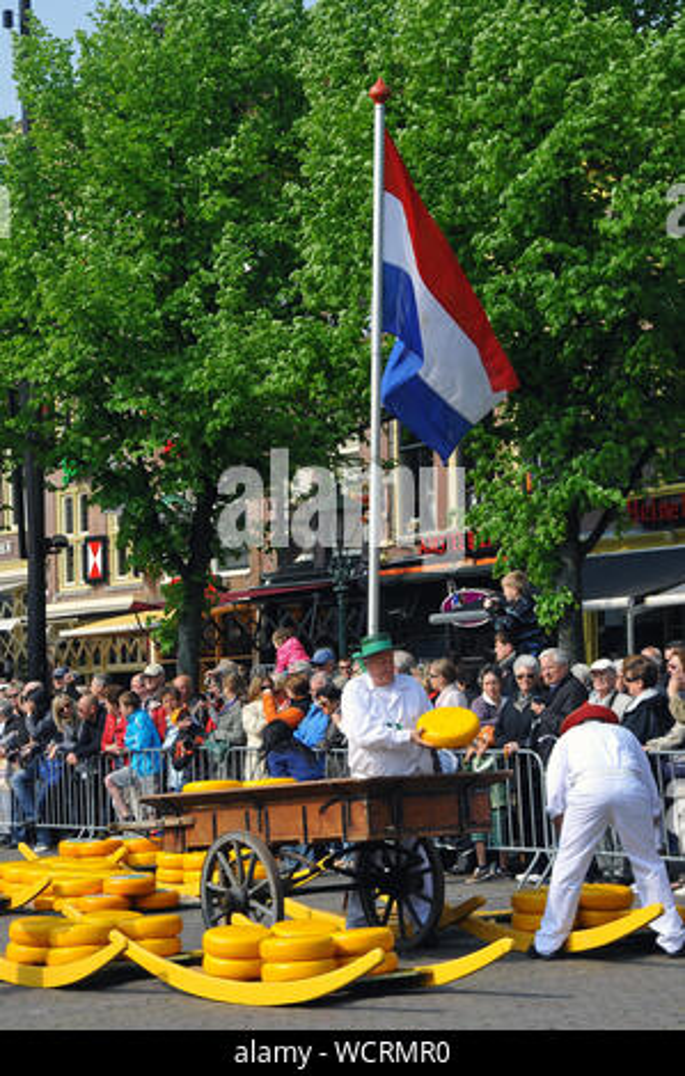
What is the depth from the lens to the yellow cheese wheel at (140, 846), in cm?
1525.0
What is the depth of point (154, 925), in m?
10.141
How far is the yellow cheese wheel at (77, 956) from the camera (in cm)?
989.8
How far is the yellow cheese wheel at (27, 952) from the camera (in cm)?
1007.8
